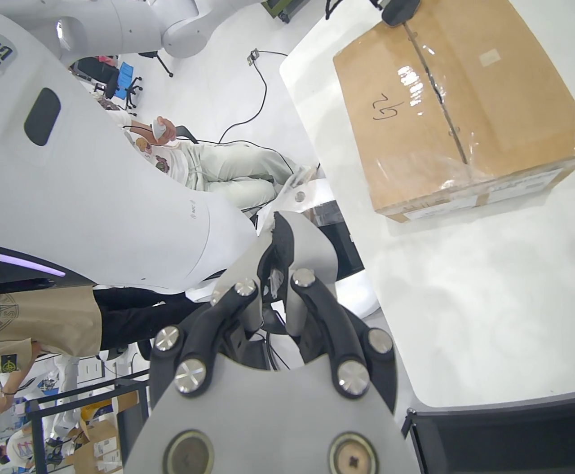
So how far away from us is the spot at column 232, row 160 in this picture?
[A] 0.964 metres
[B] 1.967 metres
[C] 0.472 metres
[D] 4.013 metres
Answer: A
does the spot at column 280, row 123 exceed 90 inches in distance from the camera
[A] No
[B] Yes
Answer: A
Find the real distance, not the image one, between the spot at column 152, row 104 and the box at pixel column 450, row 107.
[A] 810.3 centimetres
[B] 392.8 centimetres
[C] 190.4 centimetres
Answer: B
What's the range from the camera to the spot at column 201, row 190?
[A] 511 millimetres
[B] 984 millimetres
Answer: B
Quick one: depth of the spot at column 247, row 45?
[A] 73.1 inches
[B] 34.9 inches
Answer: A
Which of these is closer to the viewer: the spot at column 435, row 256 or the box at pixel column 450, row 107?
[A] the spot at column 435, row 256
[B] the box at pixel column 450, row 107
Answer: B
